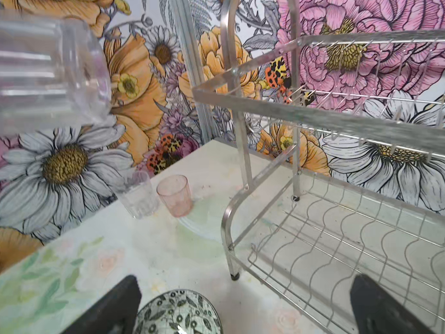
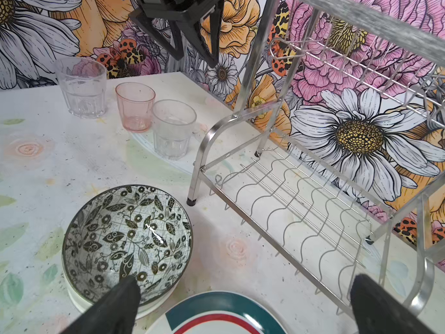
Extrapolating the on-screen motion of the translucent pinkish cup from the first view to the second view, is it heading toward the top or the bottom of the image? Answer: the top
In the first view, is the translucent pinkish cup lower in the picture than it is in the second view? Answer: yes
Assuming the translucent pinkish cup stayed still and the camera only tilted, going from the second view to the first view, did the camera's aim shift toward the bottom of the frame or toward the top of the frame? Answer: toward the top of the frame
